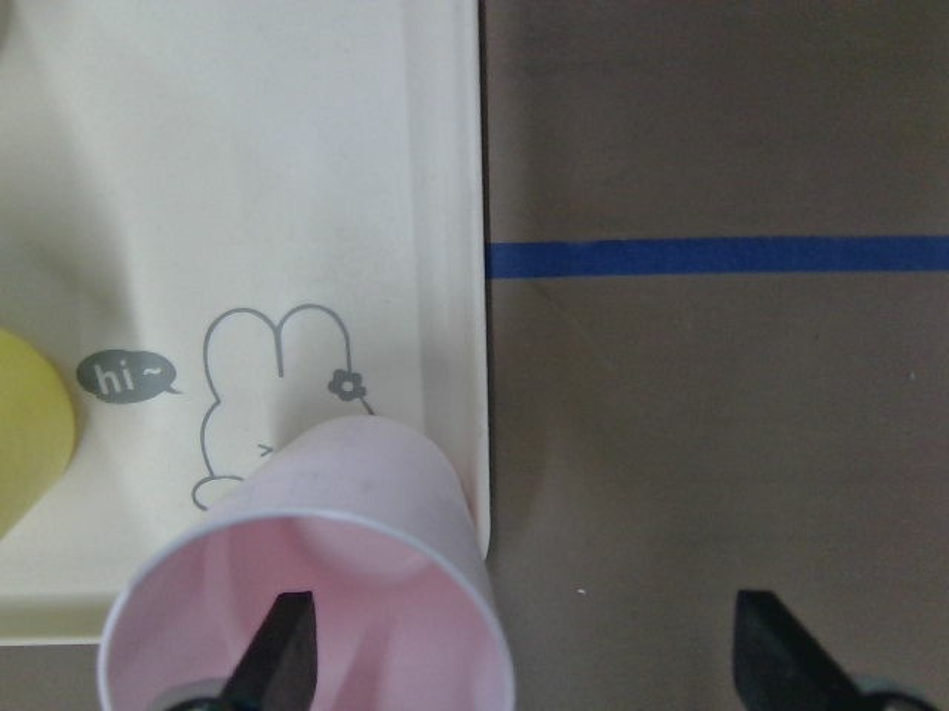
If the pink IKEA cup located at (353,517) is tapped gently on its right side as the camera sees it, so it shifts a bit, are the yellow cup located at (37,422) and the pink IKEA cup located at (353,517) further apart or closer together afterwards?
closer together
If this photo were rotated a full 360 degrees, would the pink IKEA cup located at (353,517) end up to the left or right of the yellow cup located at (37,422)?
right
